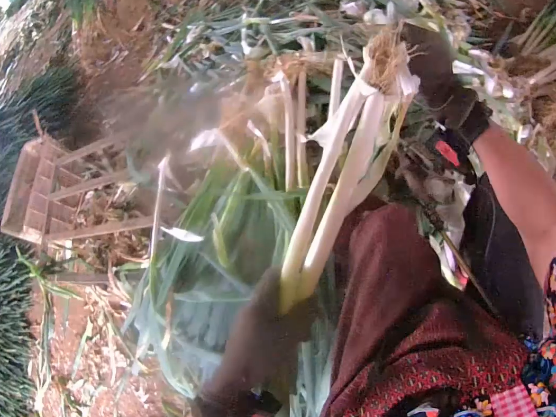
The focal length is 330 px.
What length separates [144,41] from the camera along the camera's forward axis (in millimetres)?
1663

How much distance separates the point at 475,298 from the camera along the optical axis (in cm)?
44.7

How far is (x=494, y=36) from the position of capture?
940 mm

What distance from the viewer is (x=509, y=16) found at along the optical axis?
37.45 inches

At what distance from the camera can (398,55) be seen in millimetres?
332

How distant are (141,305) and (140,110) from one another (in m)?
0.996

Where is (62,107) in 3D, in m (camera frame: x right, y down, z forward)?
(-1.359, -0.582, 1.643)

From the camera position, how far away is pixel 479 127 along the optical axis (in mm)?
319

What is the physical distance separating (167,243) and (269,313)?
512 millimetres

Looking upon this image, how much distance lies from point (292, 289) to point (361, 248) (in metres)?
0.256

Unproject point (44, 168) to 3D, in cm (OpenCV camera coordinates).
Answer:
(-104.1, -13.4, 117.5)

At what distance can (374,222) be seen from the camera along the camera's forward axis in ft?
1.826

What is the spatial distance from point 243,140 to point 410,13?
0.638 meters

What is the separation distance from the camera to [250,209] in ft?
2.356

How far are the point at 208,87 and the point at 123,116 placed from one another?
1.931 feet

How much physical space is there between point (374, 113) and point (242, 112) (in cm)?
48.8

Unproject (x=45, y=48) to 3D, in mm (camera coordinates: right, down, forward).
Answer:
(-2440, -1548, 2418)

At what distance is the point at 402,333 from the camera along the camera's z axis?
42.9 centimetres
